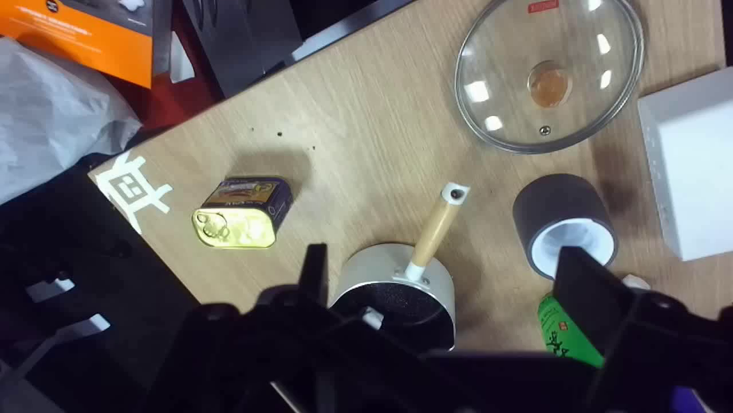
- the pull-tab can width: 0.11 m.
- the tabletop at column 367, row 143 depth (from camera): 0.49 m.
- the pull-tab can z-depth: 0.47 m.
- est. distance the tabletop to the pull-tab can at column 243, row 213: 0.16 m.
